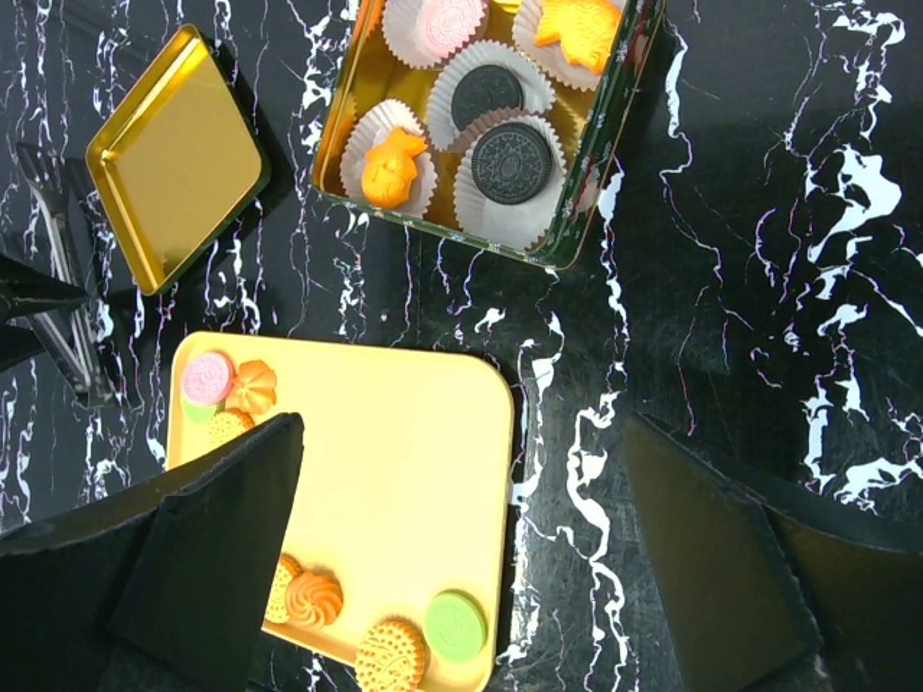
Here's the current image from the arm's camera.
Prompt: If a wipe transition reveals the image starting from the left edge, is the gripper revealed after or before the pink cookie seen at 209,371?
Response: after

Prompt: If the orange cookie seen at 392,652 were slid straight toward the pink cookie seen at 209,371, would it move left or right across the image?
Response: left

